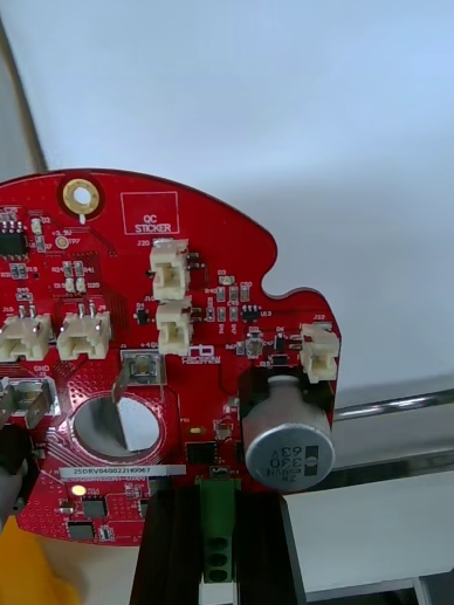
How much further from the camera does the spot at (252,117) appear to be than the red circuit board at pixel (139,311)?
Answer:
about 7.0 centimetres
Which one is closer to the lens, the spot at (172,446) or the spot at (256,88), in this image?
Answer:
the spot at (172,446)
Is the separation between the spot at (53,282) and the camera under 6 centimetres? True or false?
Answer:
false
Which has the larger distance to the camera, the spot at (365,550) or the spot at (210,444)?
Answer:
the spot at (365,550)
